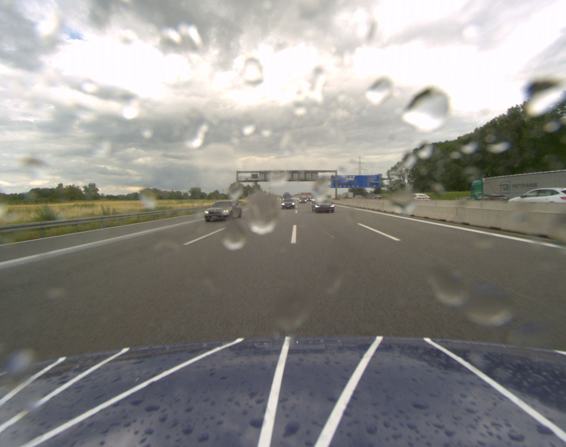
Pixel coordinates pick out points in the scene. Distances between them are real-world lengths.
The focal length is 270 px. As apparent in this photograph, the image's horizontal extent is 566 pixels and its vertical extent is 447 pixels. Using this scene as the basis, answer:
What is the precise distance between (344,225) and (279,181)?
5916cm

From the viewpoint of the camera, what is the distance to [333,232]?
1226 centimetres

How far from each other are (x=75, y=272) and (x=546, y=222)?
45.7 ft

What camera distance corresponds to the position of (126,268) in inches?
279

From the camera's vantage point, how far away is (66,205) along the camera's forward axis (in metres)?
46.4

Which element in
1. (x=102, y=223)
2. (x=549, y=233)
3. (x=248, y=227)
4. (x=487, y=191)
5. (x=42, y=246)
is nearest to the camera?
(x=549, y=233)

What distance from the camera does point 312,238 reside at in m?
10.7

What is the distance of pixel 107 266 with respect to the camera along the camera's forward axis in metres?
7.41

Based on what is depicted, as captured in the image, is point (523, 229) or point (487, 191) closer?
point (523, 229)

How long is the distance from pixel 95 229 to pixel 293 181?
61372 mm

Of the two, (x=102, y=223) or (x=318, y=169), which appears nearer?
(x=102, y=223)

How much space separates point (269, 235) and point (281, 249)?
11.9ft

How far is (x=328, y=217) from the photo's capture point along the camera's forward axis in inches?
787

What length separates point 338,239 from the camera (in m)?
10.3

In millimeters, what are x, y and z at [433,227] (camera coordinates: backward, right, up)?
(-12810, 7170, -149)

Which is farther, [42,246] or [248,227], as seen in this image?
[248,227]

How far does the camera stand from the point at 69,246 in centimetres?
1085

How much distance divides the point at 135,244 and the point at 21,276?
4186 millimetres

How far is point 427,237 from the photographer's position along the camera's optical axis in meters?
10.1

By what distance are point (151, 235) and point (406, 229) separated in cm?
1204

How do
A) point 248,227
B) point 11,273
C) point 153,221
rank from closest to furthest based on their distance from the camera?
point 11,273
point 248,227
point 153,221

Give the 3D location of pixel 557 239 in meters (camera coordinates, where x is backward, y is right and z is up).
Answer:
(-8.29, 8.54, -0.49)

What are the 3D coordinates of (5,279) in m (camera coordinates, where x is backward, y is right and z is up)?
(-6.44, -6.33, -1.24)
